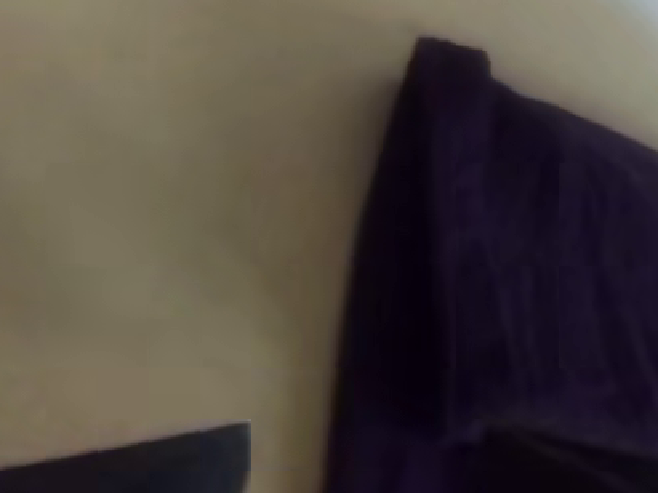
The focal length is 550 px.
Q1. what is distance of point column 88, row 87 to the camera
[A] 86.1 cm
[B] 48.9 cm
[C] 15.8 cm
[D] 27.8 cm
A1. C

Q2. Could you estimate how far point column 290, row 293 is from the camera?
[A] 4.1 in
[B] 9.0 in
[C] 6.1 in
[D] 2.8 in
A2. C

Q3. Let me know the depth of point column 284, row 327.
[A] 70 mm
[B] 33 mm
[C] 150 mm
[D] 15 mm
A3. C

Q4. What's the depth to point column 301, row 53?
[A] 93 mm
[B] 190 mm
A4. B

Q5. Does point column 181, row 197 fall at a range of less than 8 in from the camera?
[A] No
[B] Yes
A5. B

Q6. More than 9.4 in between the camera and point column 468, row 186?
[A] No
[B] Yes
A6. A

